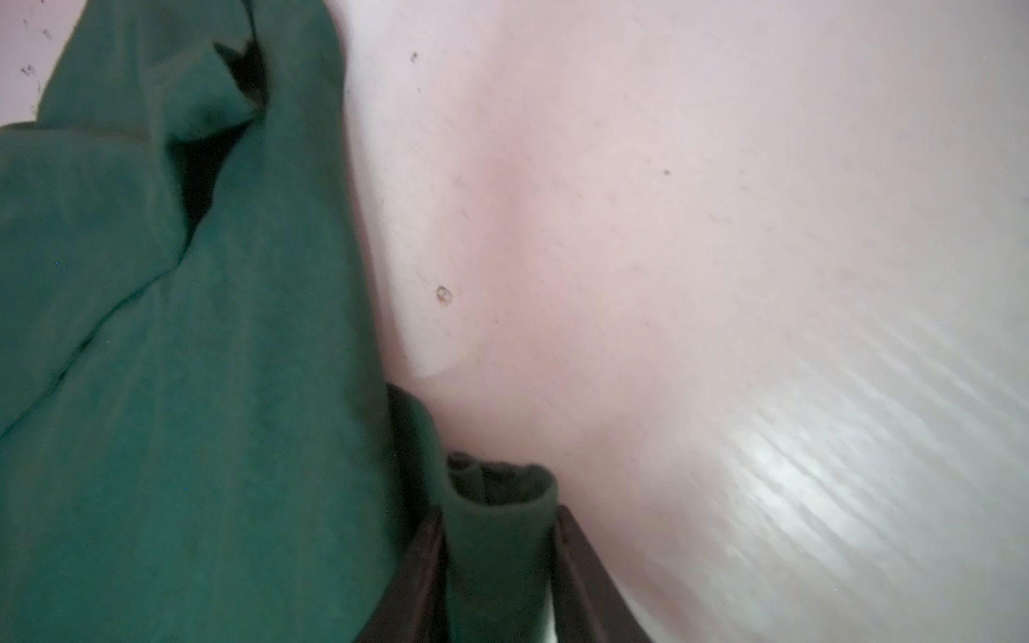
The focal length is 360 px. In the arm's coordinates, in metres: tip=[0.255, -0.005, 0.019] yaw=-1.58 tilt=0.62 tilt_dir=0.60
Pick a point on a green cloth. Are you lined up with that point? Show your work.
Green cloth: pixel (223, 474)
Where the gripper would land, going straight down: (502, 510)
Gap right in the image ≈ -0.100 m
Gap up in the image ≈ 0.001 m
Image right, in the arm's axes = (cos(yaw), sin(yaw)) = (cos(-1.58), sin(-1.58)) = (-0.009, -1.000)
Image up, in the arm's axes = (-sin(yaw), cos(yaw)) = (1.000, -0.009)
Move = gap right · image right + gap up · image up = -0.100 · (-0.009, -1.000) + 0.001 · (1.000, -0.009) = (0.002, 0.100) m
New position = tip + move = (0.255, -0.005) + (0.002, 0.100) = (0.257, 0.095) m
Length of the move = √(0.002² + 0.100²) = 0.100 m
Lined up (within 0.02 m)? 0.100 ≥ 0.02, so no
